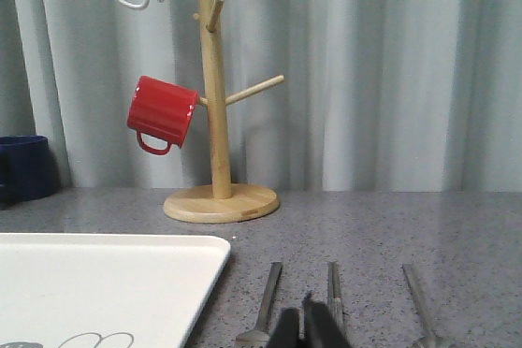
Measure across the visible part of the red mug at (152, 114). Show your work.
Real size ≈ 6.7 cm
Endpoints: (130, 108), (188, 126)
Size in pixels = √((188 − 130)² + (126 − 108)²) = 61 px
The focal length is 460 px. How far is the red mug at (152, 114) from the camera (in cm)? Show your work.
Depth = focal length × real size / size in pixels = 460 × 6.7 / 61 = 50.5 cm
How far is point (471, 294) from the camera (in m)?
0.38
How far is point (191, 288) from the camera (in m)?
0.39
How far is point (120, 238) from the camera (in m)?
0.47
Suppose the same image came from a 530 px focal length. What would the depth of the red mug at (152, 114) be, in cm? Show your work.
Depth = focal length × real size / size in pixels = 530 × 6.7 / 61 = 58.2 cm
